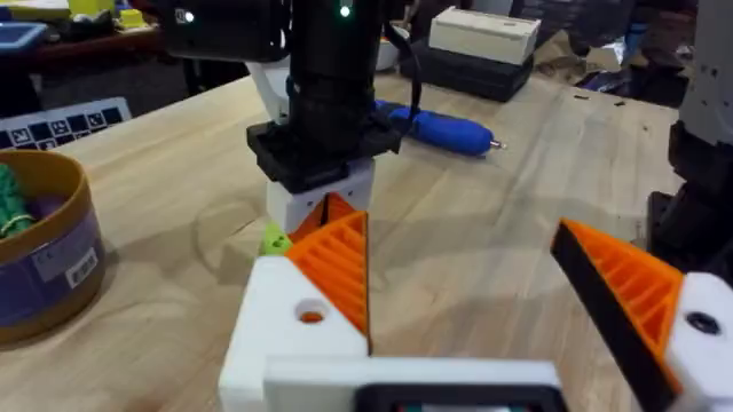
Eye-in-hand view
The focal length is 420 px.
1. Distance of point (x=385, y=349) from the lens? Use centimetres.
Approx. 33.3 cm.
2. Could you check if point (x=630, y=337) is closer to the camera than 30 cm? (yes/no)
Yes.
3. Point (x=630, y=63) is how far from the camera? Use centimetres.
Approx. 154.0 cm.
